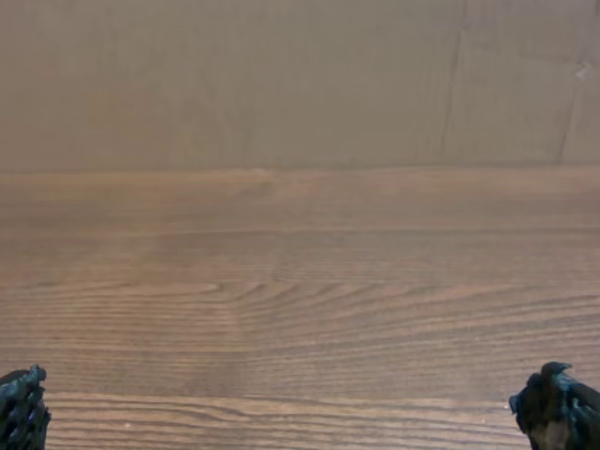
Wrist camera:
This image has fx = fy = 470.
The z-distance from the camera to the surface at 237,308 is 15 in.
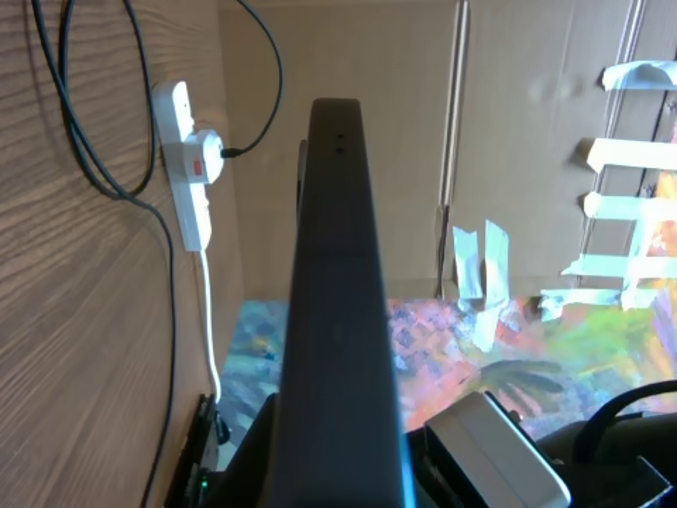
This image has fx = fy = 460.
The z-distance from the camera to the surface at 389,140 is 37 in.
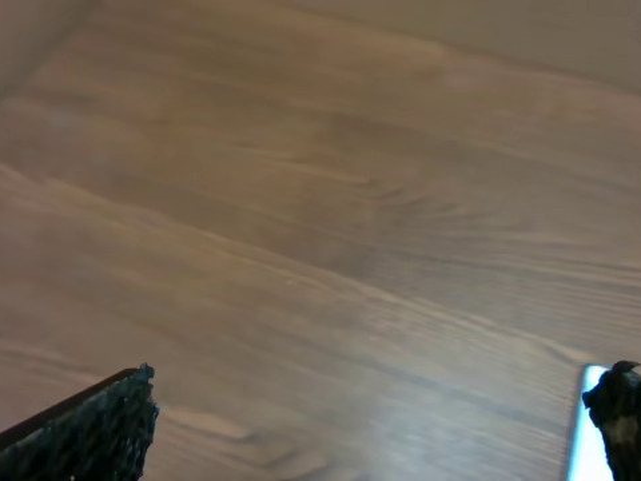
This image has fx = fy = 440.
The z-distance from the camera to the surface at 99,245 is 19 in.
